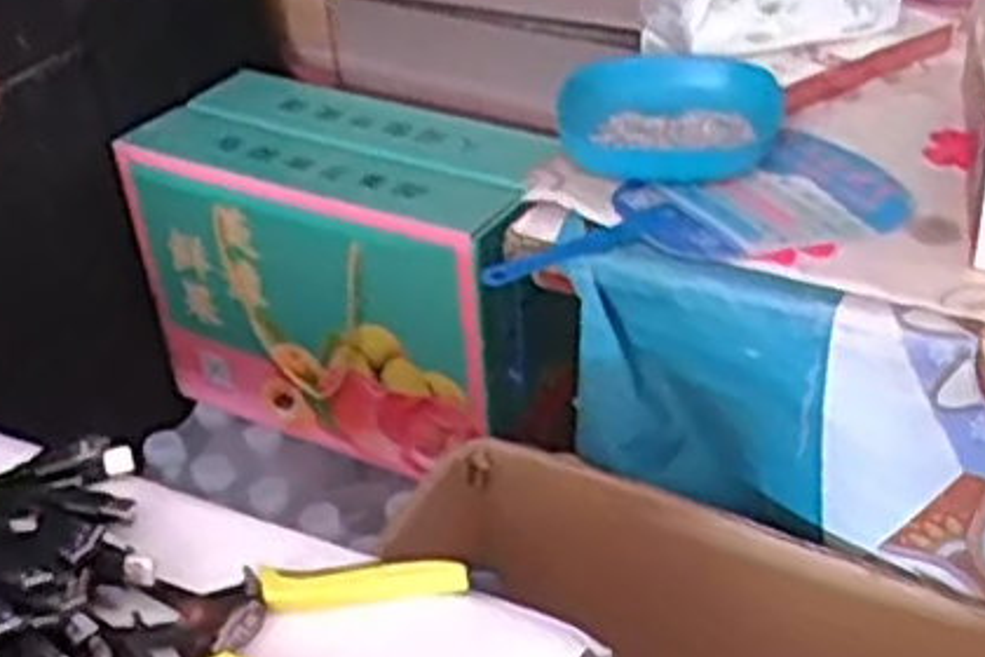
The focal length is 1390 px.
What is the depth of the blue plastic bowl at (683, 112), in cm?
88.1
